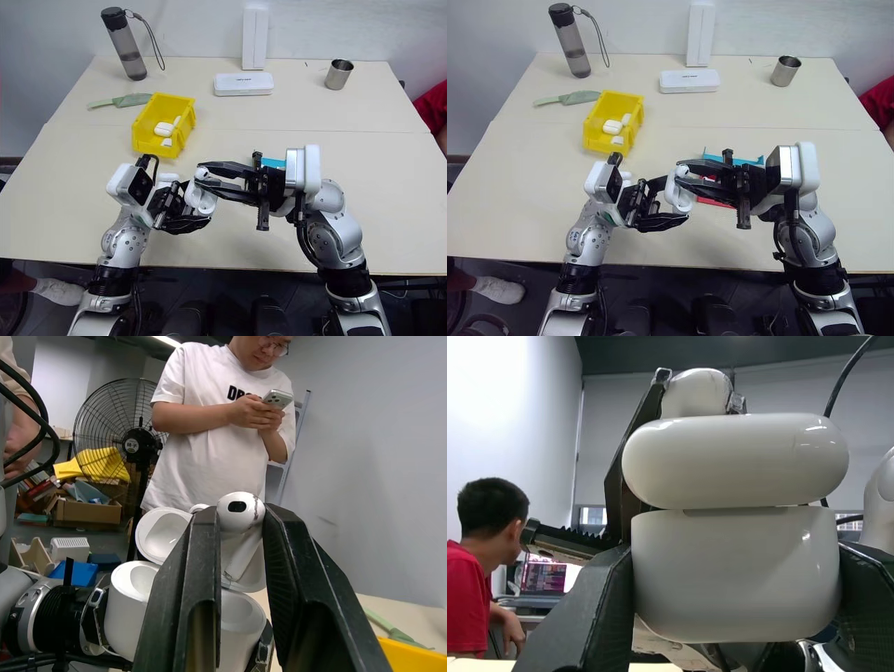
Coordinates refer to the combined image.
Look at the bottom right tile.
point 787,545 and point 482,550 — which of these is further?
point 482,550

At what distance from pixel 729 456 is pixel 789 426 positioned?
1.5cm

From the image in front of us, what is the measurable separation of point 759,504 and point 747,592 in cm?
2.0

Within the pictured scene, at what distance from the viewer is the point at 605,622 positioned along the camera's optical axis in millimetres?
67

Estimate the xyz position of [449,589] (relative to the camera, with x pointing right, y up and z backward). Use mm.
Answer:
(-547, -213, -915)

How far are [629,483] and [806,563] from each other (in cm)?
4.5

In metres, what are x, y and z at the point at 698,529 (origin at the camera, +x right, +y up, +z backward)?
(0.007, -0.006, -0.086)

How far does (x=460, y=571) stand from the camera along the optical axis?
93.5 cm

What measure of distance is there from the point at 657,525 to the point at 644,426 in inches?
0.93

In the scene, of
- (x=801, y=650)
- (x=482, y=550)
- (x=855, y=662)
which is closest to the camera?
(x=855, y=662)

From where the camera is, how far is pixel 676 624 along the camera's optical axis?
0.08 m

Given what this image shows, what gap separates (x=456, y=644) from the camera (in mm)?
890

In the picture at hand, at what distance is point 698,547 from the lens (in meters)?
0.09

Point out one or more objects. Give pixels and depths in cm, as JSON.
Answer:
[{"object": "white case", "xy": [734, 571], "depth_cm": 8.4}]

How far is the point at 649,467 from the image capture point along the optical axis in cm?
8.4

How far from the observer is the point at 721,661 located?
22.0 cm

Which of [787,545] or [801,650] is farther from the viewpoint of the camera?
[801,650]

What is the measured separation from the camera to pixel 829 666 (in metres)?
0.27
